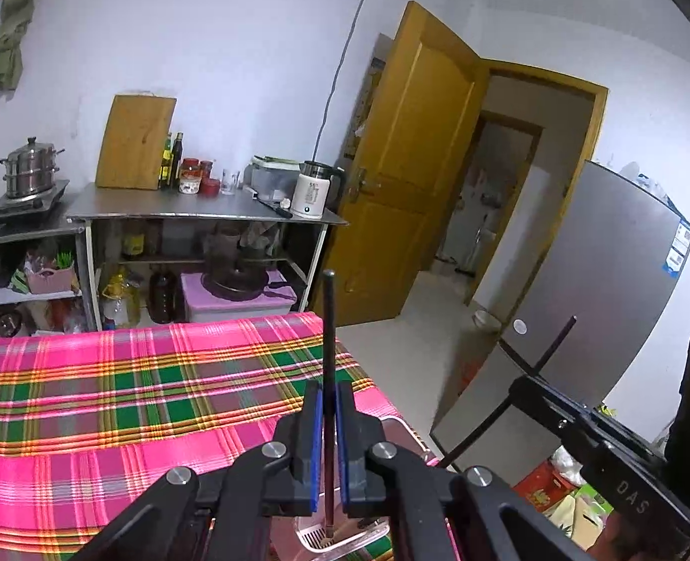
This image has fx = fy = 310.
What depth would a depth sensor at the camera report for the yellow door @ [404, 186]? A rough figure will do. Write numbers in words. one thousand six hundred forty-two millimetres
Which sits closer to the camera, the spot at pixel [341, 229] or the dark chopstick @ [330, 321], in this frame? the dark chopstick @ [330, 321]
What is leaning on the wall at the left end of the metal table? A wooden cutting board
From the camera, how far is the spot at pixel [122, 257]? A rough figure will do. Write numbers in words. one thousand one hundred sixty-four millimetres
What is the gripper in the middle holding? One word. Chopstick
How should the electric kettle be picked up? Hold it by its handle and keep it upright in case there is hot water inside.
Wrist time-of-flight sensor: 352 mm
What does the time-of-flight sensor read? 352 mm
